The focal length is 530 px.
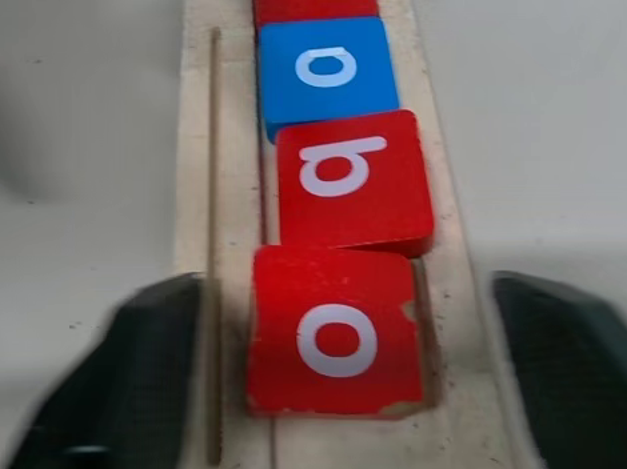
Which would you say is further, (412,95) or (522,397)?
(412,95)

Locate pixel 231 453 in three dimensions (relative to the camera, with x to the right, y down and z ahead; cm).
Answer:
(-1.5, 3.9, 9.3)

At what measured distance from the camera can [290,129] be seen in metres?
0.115

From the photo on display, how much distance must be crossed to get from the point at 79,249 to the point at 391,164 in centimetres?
7.3

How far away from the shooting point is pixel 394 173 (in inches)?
4.21

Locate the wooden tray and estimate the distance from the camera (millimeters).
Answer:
(235, 115), 126 millimeters

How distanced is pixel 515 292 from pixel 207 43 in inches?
3.84

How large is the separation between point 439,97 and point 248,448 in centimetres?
9.7

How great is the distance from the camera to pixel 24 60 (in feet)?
0.471

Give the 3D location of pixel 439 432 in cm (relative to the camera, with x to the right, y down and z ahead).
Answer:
(2.2, 3.5, 9.4)

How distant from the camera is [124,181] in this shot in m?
0.127

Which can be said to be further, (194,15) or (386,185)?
(194,15)

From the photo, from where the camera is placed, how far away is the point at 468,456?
0.302 ft

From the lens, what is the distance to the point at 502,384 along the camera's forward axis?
0.099 meters

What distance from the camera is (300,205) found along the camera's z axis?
106mm

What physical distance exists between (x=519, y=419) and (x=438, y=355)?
0.74 inches

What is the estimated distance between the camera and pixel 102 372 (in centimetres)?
6.7
